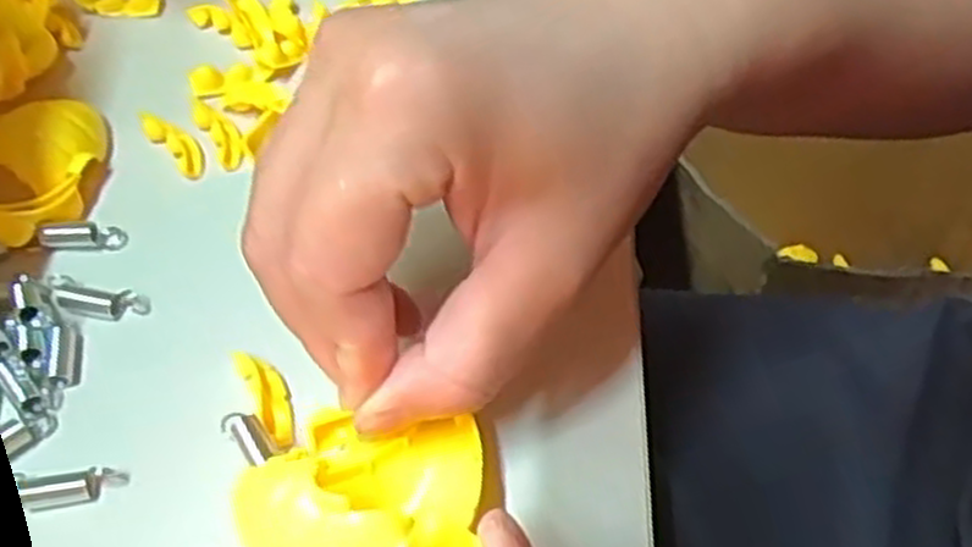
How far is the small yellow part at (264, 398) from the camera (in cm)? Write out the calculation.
Edge pixels: (241, 351), (286, 449)
Actual span ≈ 2.8 cm
Apparent span = √((286 - 241)² + (449 - 351)²) = 108 px
Focal length ≈ 970 px
Depth = focal length · actual span / apparent span = 970 · 2.8 / 108 = 25.1 cm
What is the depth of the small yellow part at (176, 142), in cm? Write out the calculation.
Edge pixels: (142, 112), (202, 176)
Actual span ≈ 2.8 cm
Apparent span = √((202 - 142)² + (176 - 112)²) = 88 px
Depth = focal length · actual span / apparent span = 970 · 2.8 / 88 = 30.9 cm
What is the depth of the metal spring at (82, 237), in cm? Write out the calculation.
Edge pixels: (36, 236), (127, 236)
Actual span ≈ 2.6 cm
Apparent span = 127 - 36 = 91 px
Depth = focal length · actual span / apparent span = 970 · 2.6 / 91 = 27.7 cm
